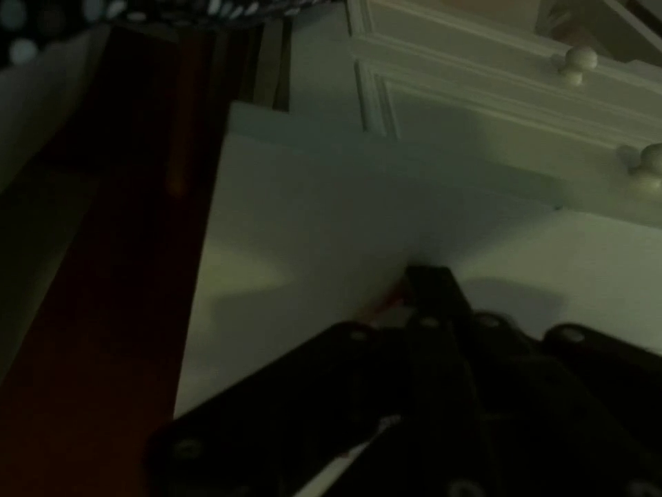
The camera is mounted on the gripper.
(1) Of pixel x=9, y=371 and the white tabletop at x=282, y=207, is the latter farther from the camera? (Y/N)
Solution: N
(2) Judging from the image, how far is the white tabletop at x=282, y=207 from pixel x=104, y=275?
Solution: 0.169 m
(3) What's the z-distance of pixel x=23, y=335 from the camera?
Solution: 0.246 m
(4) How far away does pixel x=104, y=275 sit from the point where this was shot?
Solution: 0.277 m
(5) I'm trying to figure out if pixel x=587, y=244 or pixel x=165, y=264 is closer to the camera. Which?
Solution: pixel x=587, y=244
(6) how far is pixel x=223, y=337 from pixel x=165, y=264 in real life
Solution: 0.120 m
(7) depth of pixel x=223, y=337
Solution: 0.188 m
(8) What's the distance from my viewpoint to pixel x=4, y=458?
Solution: 0.205 m
